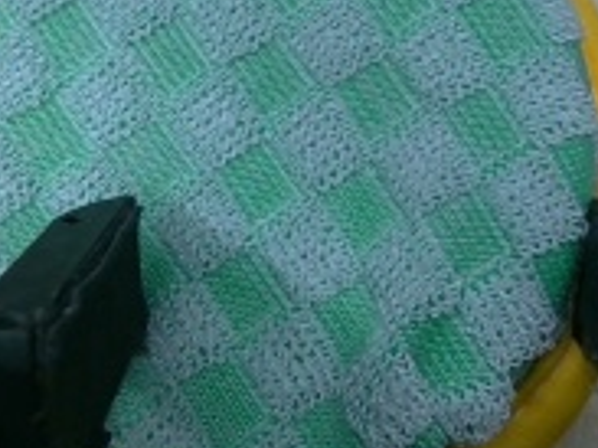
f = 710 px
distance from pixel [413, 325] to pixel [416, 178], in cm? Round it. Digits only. 2
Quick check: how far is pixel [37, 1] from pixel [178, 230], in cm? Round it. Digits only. 4
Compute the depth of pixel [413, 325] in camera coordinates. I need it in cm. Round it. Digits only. 10
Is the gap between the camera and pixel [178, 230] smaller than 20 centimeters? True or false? true
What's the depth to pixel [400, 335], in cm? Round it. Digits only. 10
